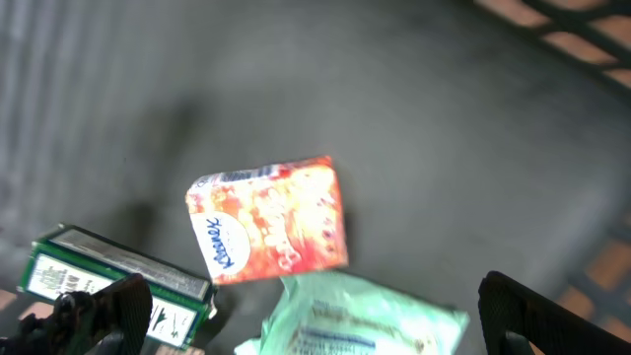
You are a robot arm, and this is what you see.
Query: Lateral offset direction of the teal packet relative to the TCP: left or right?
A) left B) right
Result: B) right
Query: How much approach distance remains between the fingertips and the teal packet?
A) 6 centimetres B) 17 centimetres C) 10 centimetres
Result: A) 6 centimetres
